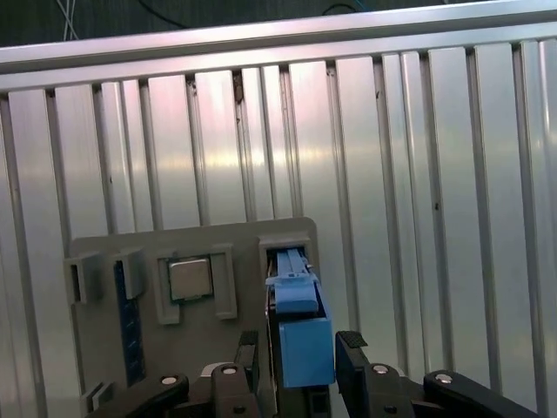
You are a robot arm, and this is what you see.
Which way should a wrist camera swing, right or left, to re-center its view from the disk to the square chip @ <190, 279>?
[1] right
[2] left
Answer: 2
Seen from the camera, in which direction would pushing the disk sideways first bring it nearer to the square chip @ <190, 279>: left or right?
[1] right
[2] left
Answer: 2
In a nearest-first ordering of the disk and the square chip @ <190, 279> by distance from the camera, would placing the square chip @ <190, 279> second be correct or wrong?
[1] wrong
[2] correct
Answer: 2
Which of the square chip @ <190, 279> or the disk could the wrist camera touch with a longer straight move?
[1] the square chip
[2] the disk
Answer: 1
